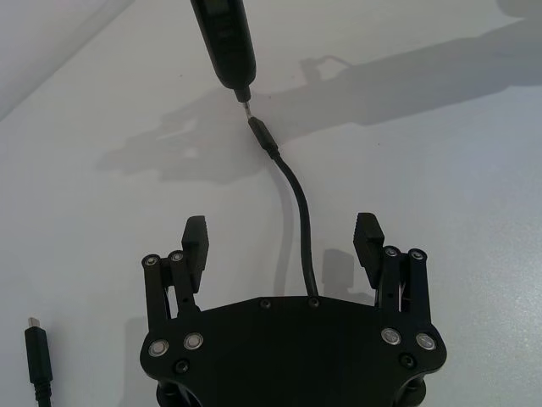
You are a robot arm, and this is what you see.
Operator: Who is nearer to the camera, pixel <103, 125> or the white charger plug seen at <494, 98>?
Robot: No white charger plug in view
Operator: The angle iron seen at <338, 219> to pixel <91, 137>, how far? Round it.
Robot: Not visible
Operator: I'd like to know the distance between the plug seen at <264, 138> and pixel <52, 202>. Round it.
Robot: About 18 cm
